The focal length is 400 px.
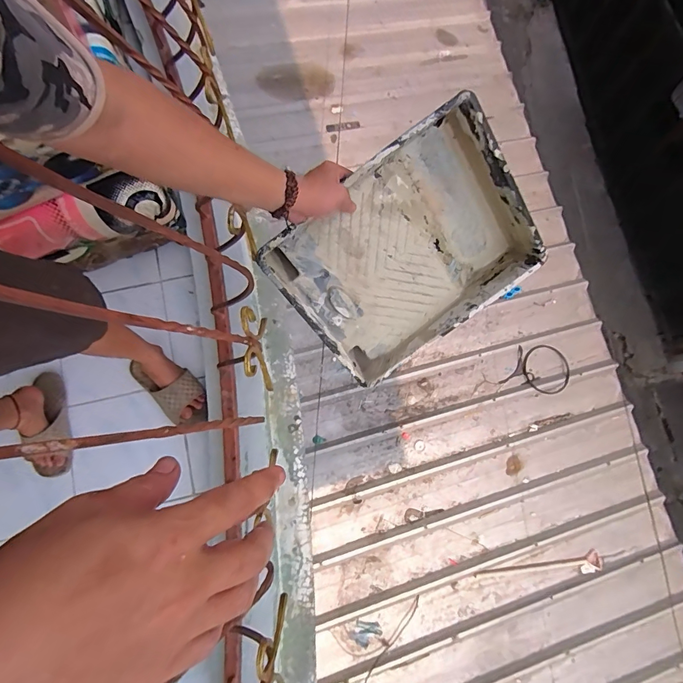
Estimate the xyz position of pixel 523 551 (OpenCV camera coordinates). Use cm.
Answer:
(95.5, 110.2, 208.3)

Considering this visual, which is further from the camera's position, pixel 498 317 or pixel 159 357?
pixel 498 317

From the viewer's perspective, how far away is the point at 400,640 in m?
1.896

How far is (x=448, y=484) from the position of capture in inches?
81.15

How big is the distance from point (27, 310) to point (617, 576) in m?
2.795

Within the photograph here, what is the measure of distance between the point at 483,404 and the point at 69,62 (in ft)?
7.301

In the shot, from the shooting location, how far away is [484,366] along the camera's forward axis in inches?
88.64

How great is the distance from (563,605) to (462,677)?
24.65 inches

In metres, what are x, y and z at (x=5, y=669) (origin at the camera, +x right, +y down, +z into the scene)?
(-0.103, 0.101, 0.122)

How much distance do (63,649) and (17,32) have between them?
0.324m

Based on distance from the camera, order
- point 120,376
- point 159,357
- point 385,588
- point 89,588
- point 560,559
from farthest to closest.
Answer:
point 560,559 → point 385,588 → point 120,376 → point 159,357 → point 89,588

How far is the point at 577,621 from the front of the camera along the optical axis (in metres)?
2.029

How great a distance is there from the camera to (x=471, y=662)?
196.7 cm

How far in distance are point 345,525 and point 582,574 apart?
131.6 centimetres

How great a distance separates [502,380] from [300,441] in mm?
1554

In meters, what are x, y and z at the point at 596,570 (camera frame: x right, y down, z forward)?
(1.364, 1.227, 2.131)

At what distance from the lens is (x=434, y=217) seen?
0.628m

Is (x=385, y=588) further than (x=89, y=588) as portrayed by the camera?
Yes

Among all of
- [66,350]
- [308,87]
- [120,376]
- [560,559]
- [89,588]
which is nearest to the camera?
[89,588]

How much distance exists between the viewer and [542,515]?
2.171 metres

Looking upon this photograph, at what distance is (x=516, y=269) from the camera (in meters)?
0.641

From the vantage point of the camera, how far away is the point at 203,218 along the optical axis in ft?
3.284

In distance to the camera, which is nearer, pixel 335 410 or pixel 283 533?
pixel 283 533
